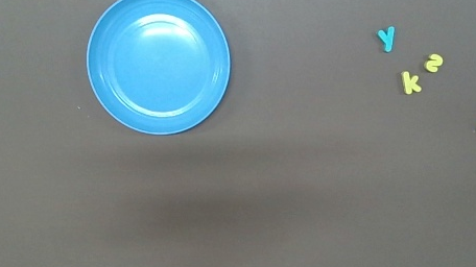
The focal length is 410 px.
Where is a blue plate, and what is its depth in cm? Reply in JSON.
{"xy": [157, 52], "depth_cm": 56.9}
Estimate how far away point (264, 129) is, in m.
0.597
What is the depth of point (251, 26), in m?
0.569
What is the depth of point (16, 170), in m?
0.611
